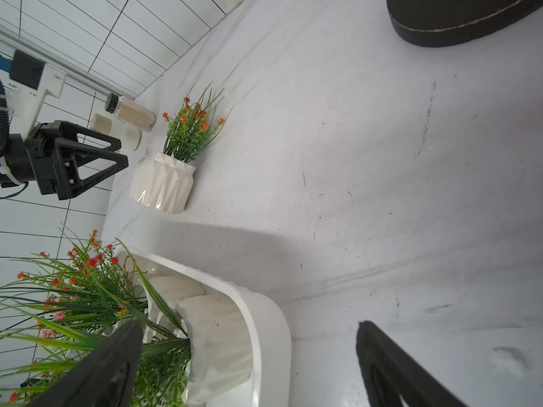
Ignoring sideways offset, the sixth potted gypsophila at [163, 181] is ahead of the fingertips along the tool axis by 0.28 m.
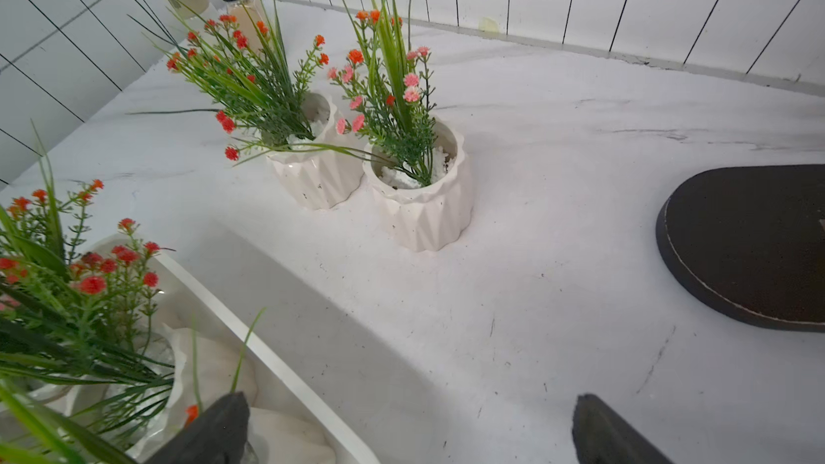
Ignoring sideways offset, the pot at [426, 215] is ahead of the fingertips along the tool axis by 0.18 m.
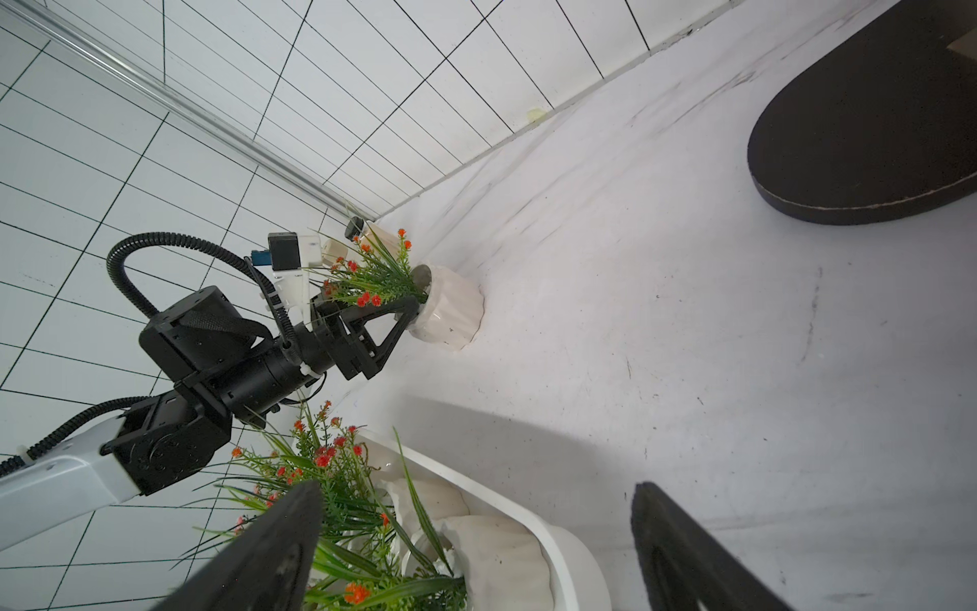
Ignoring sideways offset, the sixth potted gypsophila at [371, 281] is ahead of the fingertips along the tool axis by 0.29 m.
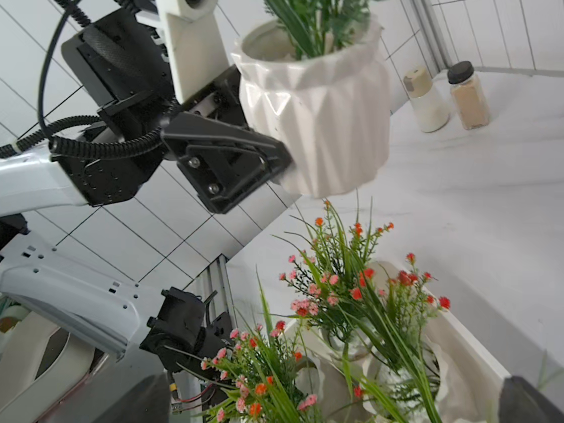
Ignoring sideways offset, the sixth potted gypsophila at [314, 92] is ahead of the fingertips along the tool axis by 0.11 m.
